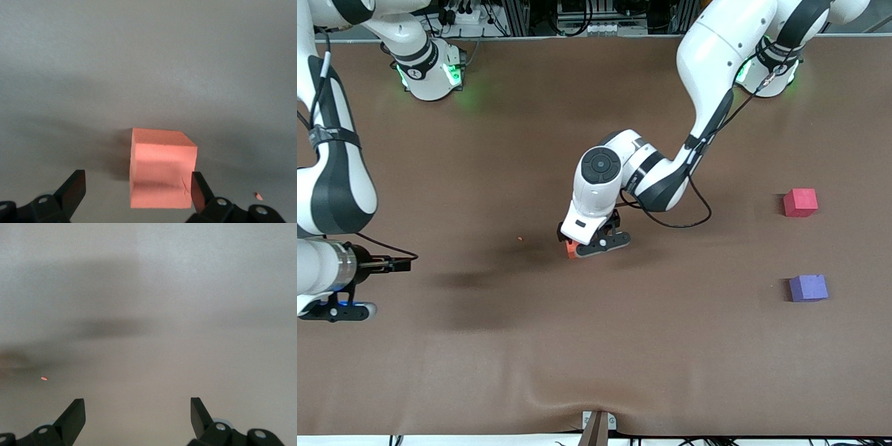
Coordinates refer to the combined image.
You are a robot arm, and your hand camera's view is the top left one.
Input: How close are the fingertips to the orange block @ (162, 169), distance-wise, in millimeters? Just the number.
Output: 25
